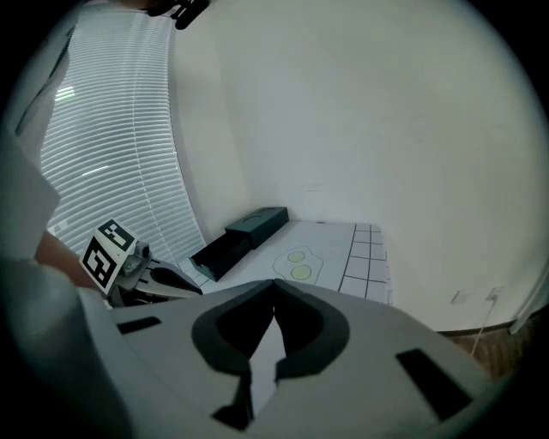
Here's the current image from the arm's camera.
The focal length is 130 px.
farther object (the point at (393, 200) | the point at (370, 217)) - The point at (370, 217)
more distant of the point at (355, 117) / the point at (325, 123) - The point at (325, 123)
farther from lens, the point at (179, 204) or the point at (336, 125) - The point at (179, 204)
